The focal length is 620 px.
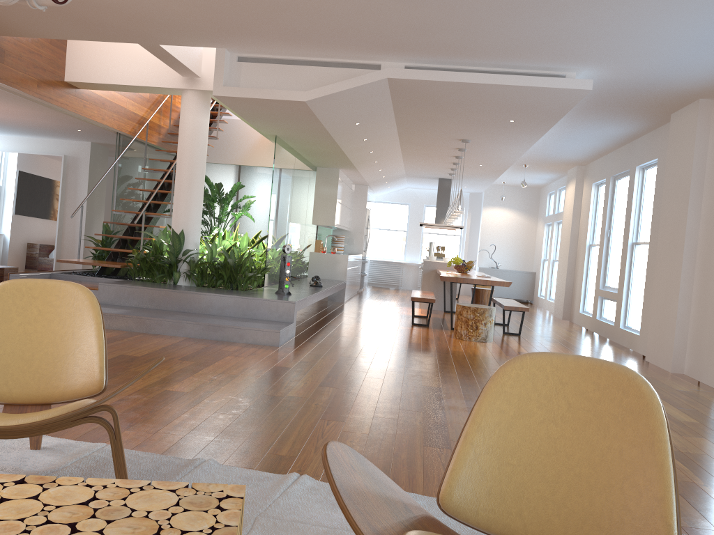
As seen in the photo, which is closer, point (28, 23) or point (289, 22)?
point (289, 22)

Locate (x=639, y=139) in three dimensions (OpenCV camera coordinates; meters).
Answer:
(3.67, -1.66, 8.04)

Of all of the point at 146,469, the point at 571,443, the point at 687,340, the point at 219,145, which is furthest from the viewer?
the point at 219,145

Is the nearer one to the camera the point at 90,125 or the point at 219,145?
the point at 90,125

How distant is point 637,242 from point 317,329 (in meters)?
4.28

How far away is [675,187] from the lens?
21.1 feet

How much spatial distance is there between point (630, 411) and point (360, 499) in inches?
29.3

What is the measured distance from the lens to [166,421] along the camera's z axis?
3.19m

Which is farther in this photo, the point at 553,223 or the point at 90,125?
the point at 553,223

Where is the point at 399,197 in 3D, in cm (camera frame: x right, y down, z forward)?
(107, -176, 1550)

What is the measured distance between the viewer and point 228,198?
10119 mm

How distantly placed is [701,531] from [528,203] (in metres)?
12.8

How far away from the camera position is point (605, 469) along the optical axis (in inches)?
60.1

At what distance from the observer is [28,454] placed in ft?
8.43

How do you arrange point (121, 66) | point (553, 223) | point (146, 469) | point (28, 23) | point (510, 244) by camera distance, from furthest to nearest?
point (510, 244)
point (553, 223)
point (121, 66)
point (28, 23)
point (146, 469)

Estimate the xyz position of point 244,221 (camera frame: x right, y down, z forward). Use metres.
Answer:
(-2.07, -0.84, 11.38)

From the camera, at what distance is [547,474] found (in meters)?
1.57

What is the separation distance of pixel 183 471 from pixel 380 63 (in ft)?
14.1

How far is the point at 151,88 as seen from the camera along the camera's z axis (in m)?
7.08

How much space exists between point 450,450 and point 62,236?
9355mm

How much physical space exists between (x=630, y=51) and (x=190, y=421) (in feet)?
14.1

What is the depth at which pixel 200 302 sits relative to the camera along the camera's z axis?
635 centimetres

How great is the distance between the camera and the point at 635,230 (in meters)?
8.09
